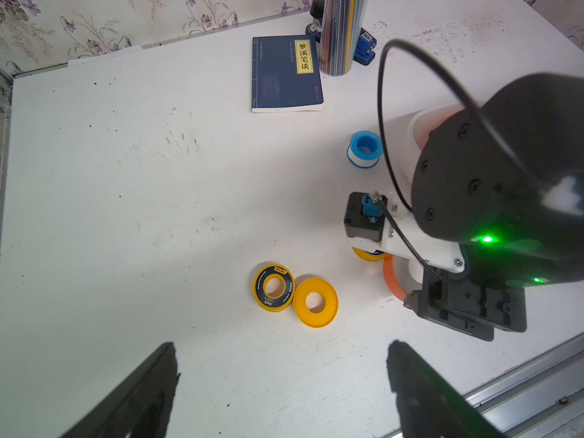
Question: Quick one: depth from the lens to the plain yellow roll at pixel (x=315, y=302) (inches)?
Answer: 12.7 in

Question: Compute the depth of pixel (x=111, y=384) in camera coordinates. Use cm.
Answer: 28.8 cm

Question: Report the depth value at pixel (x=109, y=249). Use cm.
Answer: 34.7 cm

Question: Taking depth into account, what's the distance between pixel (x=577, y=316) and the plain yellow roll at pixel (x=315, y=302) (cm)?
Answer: 34.3 cm

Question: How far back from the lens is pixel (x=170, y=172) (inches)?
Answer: 15.5 in

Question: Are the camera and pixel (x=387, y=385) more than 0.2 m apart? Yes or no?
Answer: Yes

